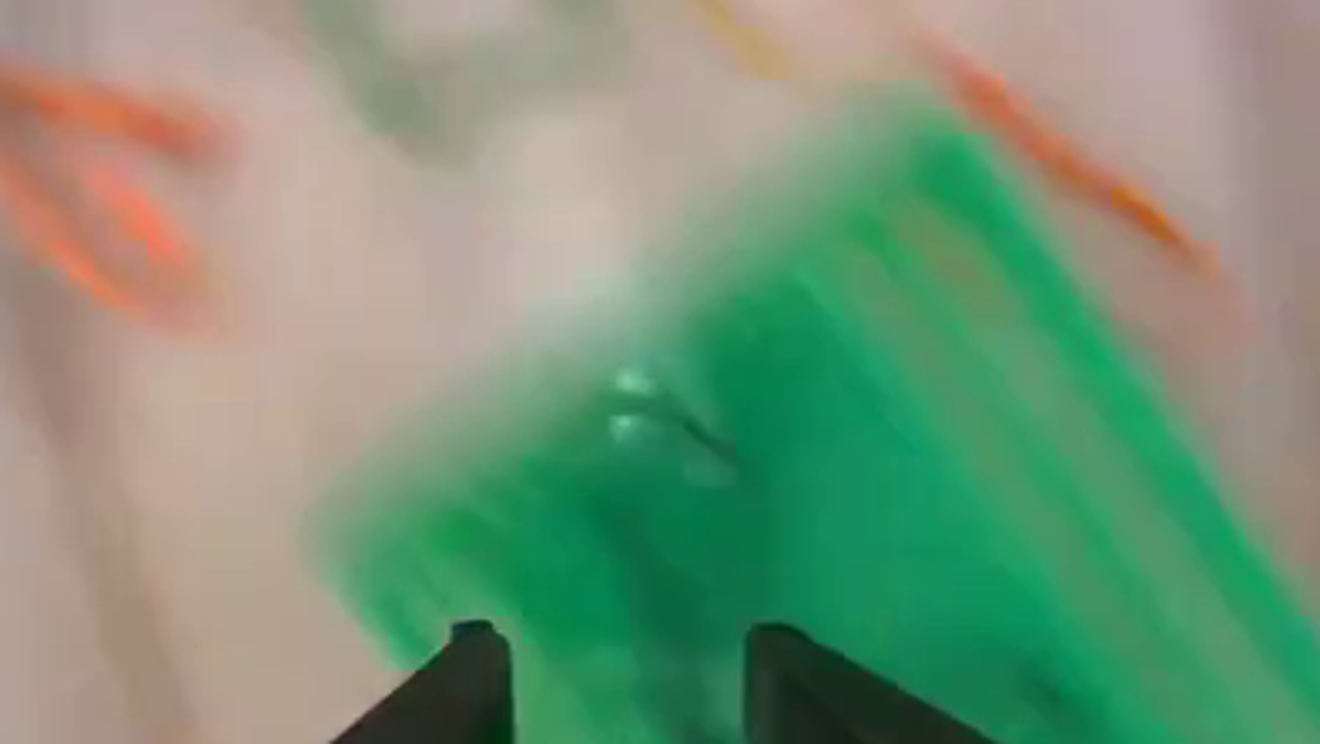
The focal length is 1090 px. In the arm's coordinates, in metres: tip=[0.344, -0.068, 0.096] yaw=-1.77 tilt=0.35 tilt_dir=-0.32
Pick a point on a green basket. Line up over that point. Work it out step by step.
Green basket: at (852, 450)
Spot straight below the gripper: (565, 578)
Gap right in the image ≈ 0.057 m
Gap up in the image ≈ 0.025 m
Image right, in the arm's axes = (cos(yaw), sin(yaw)) = (cos(-1.77), sin(-1.77)) = (-0.198, -0.980)
Image up, in the arm's axes = (-sin(yaw), cos(yaw)) = (0.980, -0.198)
Move = gap right · image right + gap up · image up = 0.057 · (-0.198, -0.980) + 0.025 · (0.980, -0.198) = (0.013, -0.061) m
Goal = tip + move = (0.344, -0.068) + (0.013, -0.061) = (0.357, -0.129) m
Length of the move = √(0.013² + (-0.061)²) = 0.062 m
Already lined up (within 0.02 m)? 0.062 ≥ 0.02, so no
